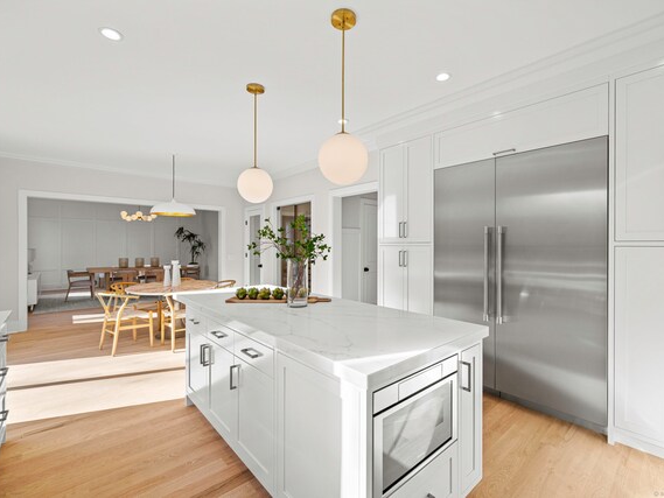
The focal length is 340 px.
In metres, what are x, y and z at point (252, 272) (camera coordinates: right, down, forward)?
(-1.59, 0.47, 7.03)

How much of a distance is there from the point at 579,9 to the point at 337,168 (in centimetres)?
159

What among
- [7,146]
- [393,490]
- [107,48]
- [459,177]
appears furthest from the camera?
[7,146]

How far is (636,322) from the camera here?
2.05 m

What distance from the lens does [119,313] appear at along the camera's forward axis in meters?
4.09

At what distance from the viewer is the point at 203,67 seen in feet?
8.38

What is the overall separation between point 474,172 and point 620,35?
117 cm

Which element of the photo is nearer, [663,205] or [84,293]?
[663,205]

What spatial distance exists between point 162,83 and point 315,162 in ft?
8.72

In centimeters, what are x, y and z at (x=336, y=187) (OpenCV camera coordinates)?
(8, -90, 500)

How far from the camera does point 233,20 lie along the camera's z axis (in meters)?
2.02

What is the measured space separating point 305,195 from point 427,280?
2993 mm

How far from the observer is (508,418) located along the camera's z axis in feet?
8.24

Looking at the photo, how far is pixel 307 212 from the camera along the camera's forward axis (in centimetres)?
604

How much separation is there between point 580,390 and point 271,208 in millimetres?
5216

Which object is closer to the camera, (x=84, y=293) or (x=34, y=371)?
(x=34, y=371)

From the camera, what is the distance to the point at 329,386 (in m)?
1.25

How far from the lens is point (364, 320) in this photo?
1.82m

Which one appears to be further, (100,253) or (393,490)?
(100,253)

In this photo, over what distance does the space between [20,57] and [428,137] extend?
124 inches

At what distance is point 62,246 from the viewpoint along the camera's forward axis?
390 inches

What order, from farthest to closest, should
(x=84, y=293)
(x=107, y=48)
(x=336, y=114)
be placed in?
(x=84, y=293), (x=336, y=114), (x=107, y=48)

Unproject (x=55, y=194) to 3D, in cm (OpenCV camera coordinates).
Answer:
(-408, -81, 522)
